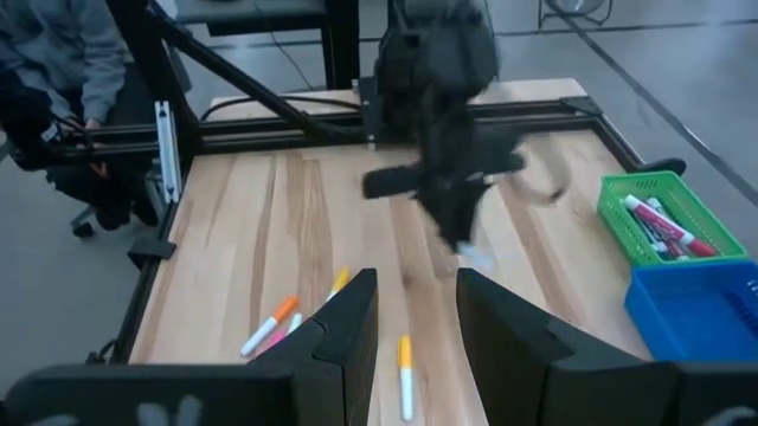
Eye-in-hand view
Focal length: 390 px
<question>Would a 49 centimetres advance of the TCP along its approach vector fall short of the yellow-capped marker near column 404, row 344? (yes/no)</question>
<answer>No</answer>
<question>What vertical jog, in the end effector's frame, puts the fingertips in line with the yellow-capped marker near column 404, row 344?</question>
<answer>Down by 23.3 centimetres</answer>
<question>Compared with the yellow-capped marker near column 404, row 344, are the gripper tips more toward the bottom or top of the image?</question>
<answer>Top</answer>
